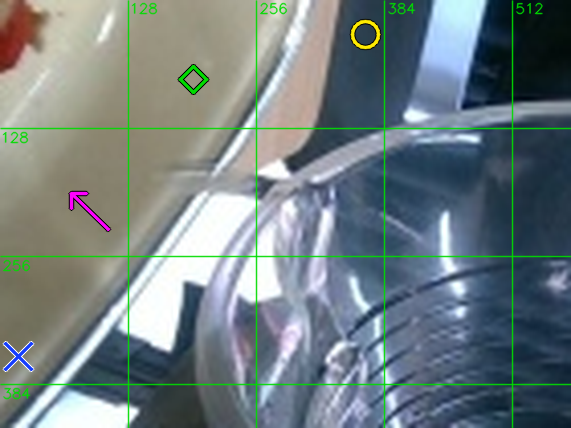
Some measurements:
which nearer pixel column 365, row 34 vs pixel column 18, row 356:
pixel column 18, row 356
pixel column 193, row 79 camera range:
15.2 cm
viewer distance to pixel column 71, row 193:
14.1 cm
